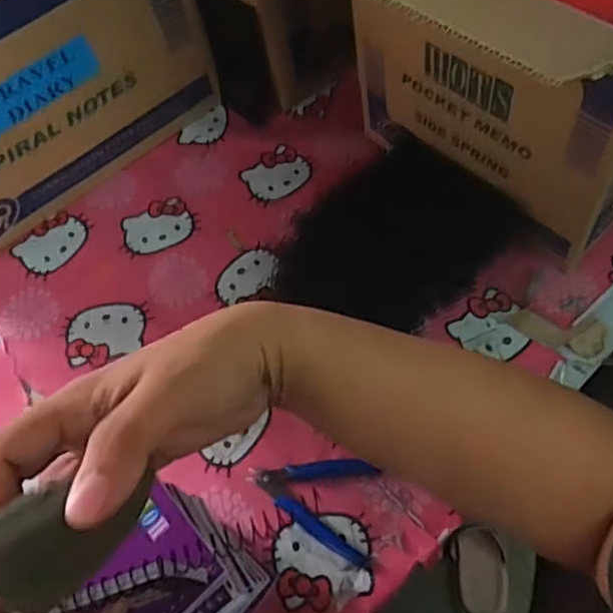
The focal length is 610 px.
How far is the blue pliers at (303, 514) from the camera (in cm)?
54.1
